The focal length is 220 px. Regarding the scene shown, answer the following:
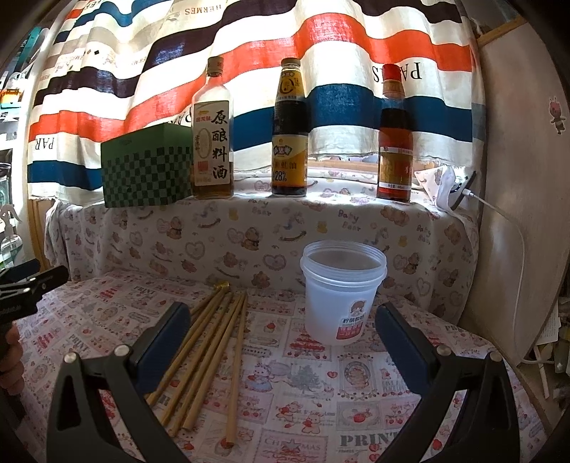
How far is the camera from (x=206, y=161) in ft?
1.021

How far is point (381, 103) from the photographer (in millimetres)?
291

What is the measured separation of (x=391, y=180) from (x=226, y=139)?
0.888ft

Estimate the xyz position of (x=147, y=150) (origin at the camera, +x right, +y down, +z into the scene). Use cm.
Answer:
(-21.4, -14.2, 27.4)

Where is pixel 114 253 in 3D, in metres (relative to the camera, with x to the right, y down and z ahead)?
(-0.364, 0.027, 0.367)

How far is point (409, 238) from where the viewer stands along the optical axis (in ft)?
0.976

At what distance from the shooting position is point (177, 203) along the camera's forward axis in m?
0.323

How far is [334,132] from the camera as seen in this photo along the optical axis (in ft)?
0.874

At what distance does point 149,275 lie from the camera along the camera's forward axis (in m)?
0.373

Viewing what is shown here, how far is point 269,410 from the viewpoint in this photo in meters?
0.148

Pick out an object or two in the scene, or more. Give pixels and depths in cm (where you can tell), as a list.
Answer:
- translucent plastic cup (340,295): 20.2 cm
- bamboo chopsticks (213,352): 21.2 cm
- striped curtain (320,53)
- green checkered box (146,167): 28.4 cm

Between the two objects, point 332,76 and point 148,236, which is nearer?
point 332,76

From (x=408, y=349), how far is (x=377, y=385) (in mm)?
148

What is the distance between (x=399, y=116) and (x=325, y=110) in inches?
5.49

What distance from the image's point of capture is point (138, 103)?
0.312 m

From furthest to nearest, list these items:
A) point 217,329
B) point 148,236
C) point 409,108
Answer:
1. point 148,236
2. point 409,108
3. point 217,329

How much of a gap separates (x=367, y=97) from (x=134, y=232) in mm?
454

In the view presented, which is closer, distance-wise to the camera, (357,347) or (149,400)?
(149,400)
